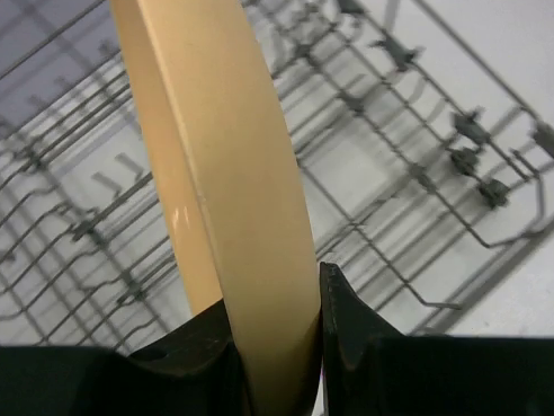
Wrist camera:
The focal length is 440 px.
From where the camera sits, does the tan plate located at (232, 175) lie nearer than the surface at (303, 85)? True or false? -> True
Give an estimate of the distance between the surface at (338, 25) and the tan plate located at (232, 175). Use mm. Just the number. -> 504
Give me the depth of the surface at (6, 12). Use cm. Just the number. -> 42.2
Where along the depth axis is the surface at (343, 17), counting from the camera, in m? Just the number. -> 0.536
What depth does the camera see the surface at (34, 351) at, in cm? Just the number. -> 3.6
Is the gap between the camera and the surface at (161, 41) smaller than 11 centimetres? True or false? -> True
